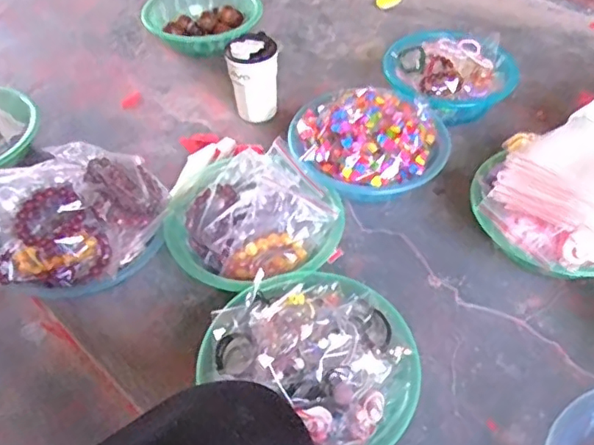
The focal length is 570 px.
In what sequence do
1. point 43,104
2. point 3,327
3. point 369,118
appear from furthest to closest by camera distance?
point 43,104
point 3,327
point 369,118

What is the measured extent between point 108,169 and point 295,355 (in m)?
0.367

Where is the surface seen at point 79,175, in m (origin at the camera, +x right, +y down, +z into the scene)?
(-0.290, -0.063, 0.770)

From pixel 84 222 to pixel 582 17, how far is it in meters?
1.121

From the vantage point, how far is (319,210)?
0.769 m

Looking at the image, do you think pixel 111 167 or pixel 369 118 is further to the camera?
pixel 369 118

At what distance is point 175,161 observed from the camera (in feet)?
3.303

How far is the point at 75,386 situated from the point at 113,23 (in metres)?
0.799

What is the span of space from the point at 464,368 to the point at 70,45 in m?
1.051

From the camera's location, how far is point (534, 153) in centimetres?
76.4

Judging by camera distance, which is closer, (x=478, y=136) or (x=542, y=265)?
(x=542, y=265)

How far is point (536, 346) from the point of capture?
709mm

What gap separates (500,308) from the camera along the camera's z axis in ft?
2.443

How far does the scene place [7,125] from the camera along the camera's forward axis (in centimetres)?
101.7

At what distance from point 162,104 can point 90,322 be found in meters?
0.462

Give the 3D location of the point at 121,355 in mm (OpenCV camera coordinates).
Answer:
(-235, 179, 771)

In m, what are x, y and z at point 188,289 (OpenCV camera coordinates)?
(-0.148, 0.092, 0.786)

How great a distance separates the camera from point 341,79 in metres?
1.138

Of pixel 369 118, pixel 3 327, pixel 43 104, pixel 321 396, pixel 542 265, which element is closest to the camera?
pixel 321 396

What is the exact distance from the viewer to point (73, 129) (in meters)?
1.132

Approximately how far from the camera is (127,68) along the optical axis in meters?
1.153

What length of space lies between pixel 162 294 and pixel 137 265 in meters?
0.055

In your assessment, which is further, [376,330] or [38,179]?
[38,179]
